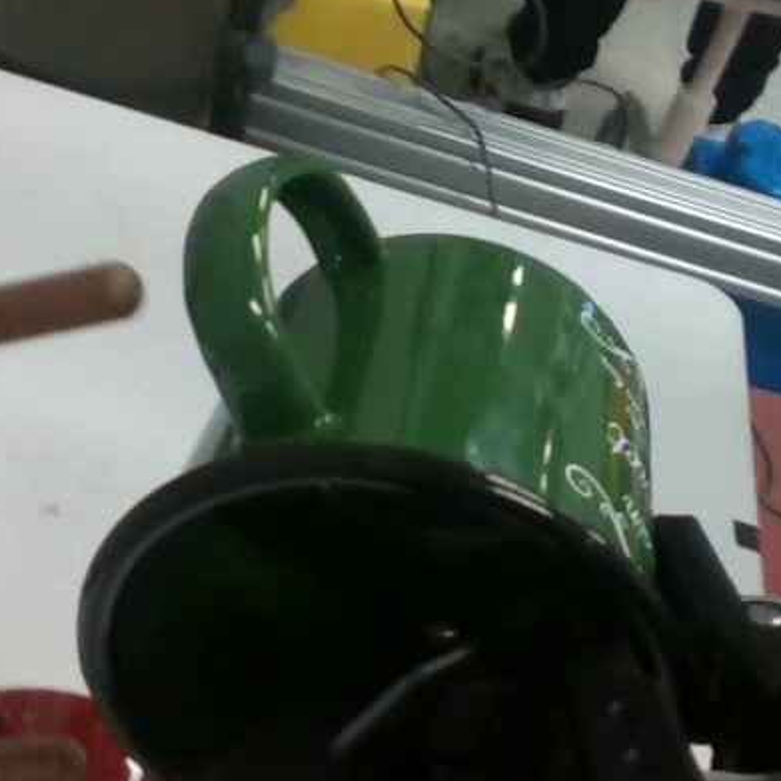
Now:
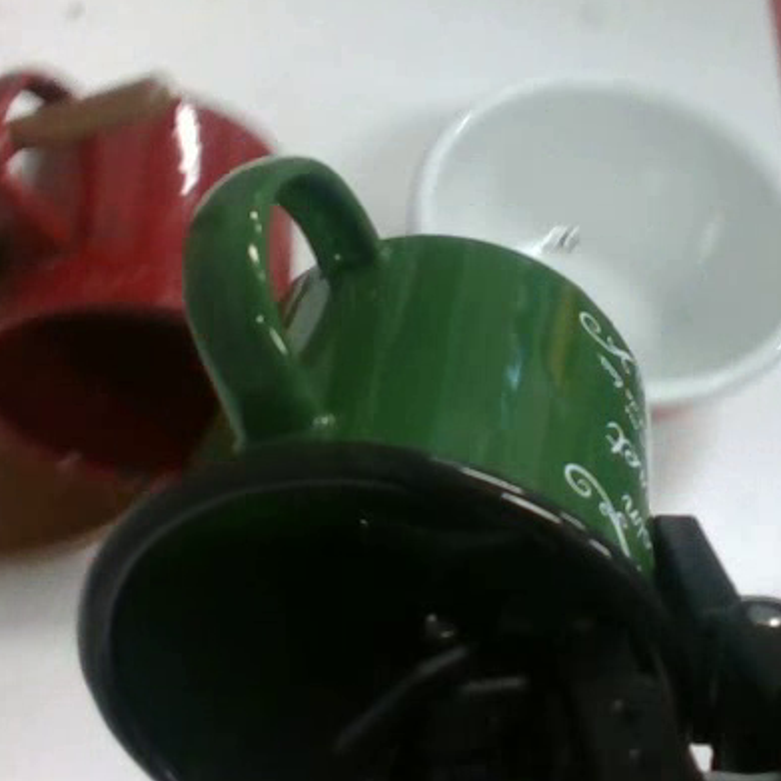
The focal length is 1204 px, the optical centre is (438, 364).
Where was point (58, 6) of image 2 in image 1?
[36, 499]
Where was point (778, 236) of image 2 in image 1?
out of view
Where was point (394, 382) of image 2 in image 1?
moved
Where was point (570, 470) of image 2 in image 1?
moved
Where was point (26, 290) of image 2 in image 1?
out of view
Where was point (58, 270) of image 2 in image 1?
out of view
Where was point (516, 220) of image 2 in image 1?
out of view
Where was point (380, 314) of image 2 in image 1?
moved
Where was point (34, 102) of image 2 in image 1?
out of view
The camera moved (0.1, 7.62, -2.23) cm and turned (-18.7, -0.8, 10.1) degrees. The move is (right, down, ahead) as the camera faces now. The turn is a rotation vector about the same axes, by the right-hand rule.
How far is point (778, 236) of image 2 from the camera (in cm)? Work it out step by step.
Same point in image 1: out of view, so can't triangulate
Estimated depth: about 46.0 cm
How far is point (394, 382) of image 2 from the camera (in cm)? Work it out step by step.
Same point in image 1: it moved, so can't triangulate
Estimated depth: about 14.6 cm
